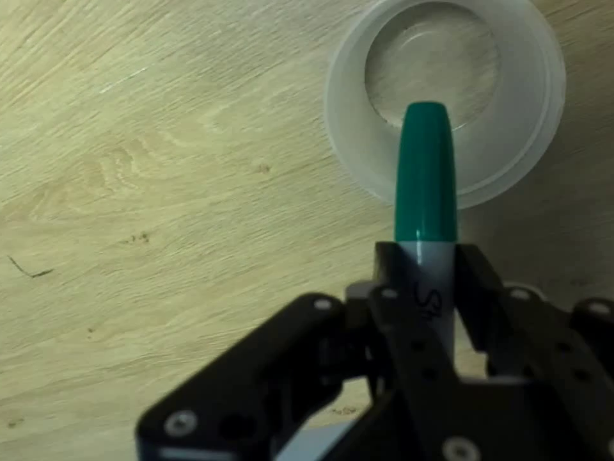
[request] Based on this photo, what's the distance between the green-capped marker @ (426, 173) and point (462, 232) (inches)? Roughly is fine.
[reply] 8 inches.
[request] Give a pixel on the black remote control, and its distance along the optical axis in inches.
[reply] No black remote control in view.
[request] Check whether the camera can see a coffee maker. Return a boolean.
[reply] False
